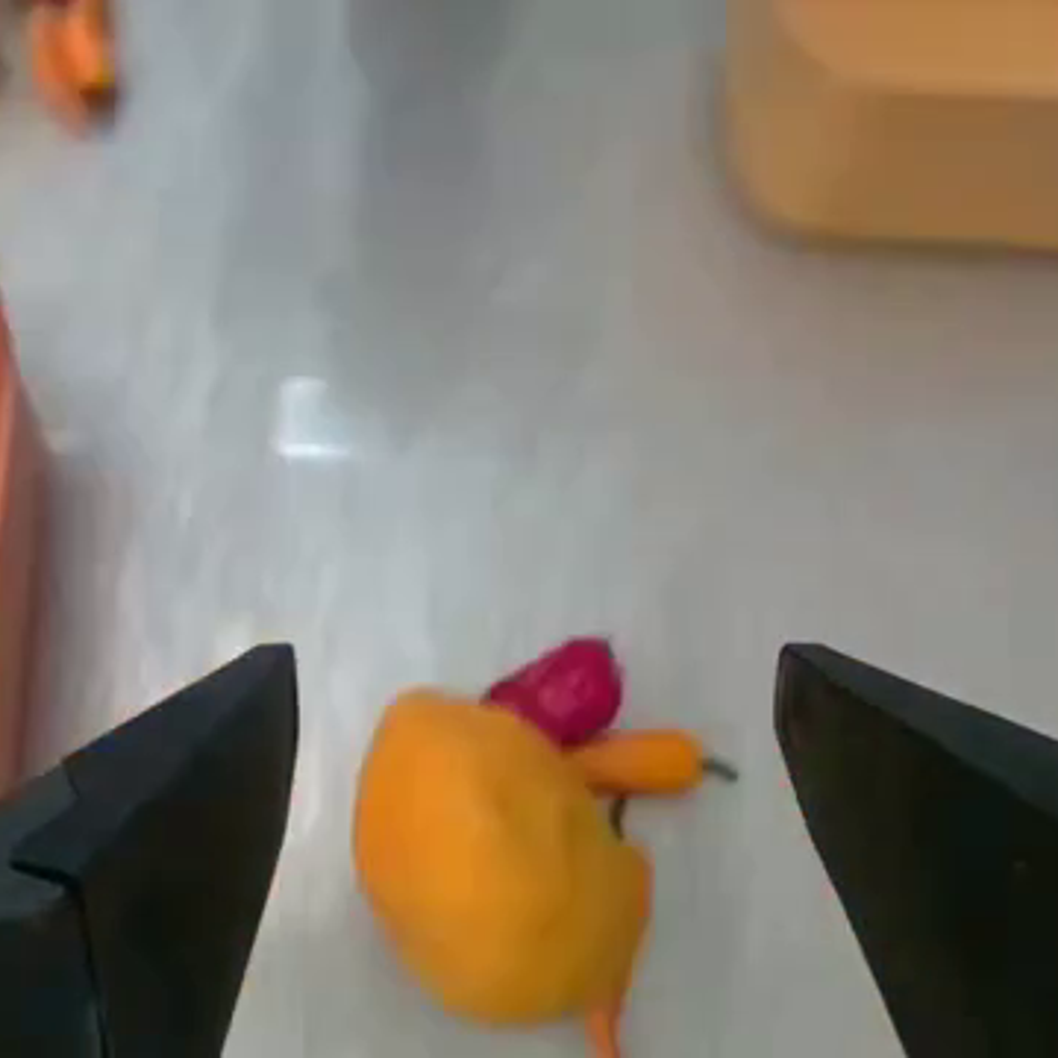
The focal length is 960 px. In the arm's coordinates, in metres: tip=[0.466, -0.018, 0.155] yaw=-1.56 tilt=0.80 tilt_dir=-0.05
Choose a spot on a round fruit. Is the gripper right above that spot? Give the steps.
Round fruit: pixel (495, 859)
Going straight down, the gripper lands at: (476, 833)
Error right in the image ≈ 0.004 m
Error up in the image ≈ -0.005 m
Image right, in the arm's axes = (cos(yaw), sin(yaw)) = (cos(-1.56), sin(-1.56)) = (0.011, -1.000)
Image up, in the arm's axes = (-sin(yaw), cos(yaw)) = (1.000, 0.011)
Move = error right · image right + error up · image up = 0.004 · (0.011, -1.000) + (-0.005) · (1.000, 0.011) = (-0.005, -0.004) m
New position = tip + move = (0.466, -0.018) + (-0.005, -0.004) = (0.461, -0.022) m
Length of the move = √((-0.005)² + (-0.004)²) = 0.006 m
Lined up (within 0.02 m)? 0.006 < 0.02, so yes
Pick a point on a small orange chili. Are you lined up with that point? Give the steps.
Small orange chili: pixel (650, 765)
Going straight down, the gripper lands at: (476, 833)
Error right in the image ≈ 0.047 m
Error up in the image ≈ 0.022 m
Image right, in the arm's axes = (cos(yaw), sin(yaw)) = (cos(-1.56), sin(-1.56)) = (0.011, -1.000)
Image up, in the arm's axes = (-sin(yaw), cos(yaw)) = (1.000, 0.011)
Move = error right · image right + error up · image up = 0.047 · (0.011, -1.000) + 0.022 · (1.000, 0.011) = (0.023, -0.047) m
New position = tip + move = (0.466, -0.018) + (0.023, -0.047) = (0.489, -0.065) m
Length of the move = √(0.023² + (-0.047)²) = 0.052 m
Lined up (within 0.02 m)? 0.052 ≥ 0.02, so no
